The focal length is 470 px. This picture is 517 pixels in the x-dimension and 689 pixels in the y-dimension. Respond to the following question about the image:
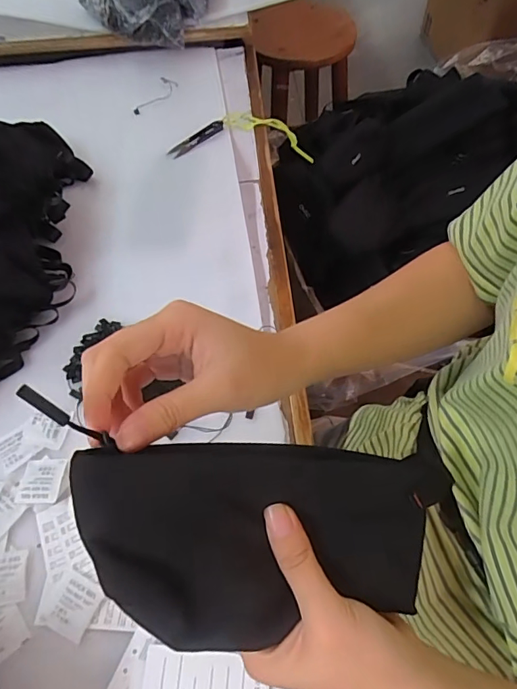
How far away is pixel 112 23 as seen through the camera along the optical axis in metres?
0.731

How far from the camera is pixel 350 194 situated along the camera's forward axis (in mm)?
810

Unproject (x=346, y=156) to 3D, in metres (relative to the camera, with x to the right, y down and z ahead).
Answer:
(0.152, -0.322, 0.809)

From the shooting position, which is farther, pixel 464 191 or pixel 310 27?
pixel 310 27

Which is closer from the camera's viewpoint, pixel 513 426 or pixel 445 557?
pixel 513 426

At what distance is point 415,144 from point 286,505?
0.763m

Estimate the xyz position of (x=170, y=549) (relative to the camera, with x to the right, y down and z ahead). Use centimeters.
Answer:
(-3.9, 9.1, 21.0)

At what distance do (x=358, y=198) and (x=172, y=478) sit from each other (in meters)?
0.709

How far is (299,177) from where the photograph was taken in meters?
0.800

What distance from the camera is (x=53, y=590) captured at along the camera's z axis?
1.243ft

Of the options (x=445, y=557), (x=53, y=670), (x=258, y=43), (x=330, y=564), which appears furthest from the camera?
(x=258, y=43)

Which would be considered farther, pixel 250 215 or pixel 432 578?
pixel 250 215

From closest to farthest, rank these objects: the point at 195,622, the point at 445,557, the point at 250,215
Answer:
the point at 195,622 < the point at 445,557 < the point at 250,215

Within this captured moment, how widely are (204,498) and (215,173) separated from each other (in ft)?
1.682

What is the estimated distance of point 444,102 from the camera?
81.3cm

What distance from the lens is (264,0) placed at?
1.951m

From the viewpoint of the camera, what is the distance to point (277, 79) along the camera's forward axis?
44.68 inches

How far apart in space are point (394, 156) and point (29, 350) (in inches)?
26.23

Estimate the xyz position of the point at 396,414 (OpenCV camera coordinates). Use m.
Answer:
(0.136, 0.069, 0.464)

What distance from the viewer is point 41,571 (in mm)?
388

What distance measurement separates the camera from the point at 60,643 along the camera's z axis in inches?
14.14

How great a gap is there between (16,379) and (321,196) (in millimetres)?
559
